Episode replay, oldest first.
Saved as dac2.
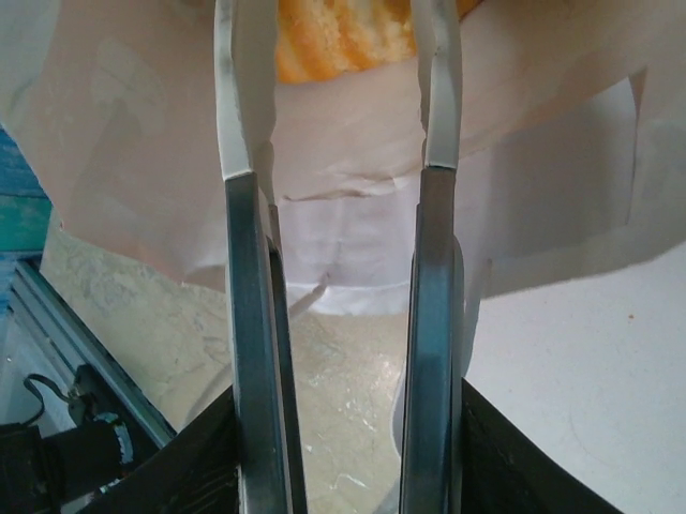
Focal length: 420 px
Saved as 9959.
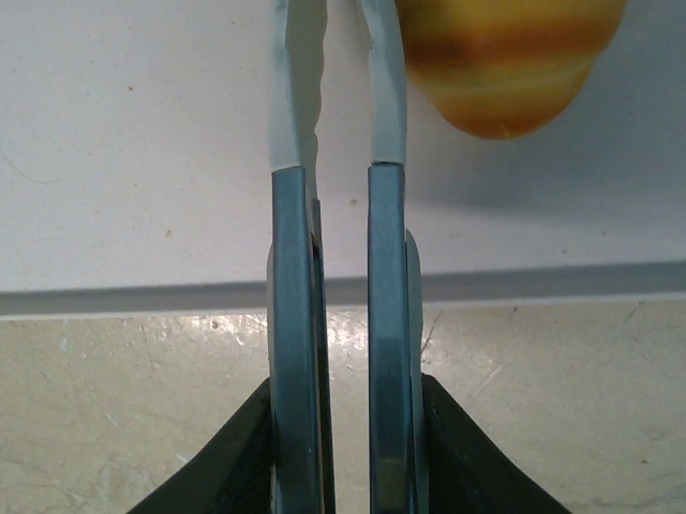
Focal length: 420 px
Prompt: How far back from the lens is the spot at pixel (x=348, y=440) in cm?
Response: 18.9 centimetres

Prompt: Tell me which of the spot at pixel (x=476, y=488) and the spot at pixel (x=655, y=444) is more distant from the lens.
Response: the spot at pixel (x=655, y=444)

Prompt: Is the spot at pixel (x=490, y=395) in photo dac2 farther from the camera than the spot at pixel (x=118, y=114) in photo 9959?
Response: yes

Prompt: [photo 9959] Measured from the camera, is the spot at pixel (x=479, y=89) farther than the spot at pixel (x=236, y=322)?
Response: no

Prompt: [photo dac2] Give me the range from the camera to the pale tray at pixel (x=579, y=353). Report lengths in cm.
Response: 19.9 centimetres

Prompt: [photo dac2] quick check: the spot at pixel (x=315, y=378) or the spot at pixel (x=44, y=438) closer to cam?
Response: the spot at pixel (x=315, y=378)

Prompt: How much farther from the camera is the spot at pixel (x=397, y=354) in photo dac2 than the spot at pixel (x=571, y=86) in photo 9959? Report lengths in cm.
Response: 13.0 centimetres

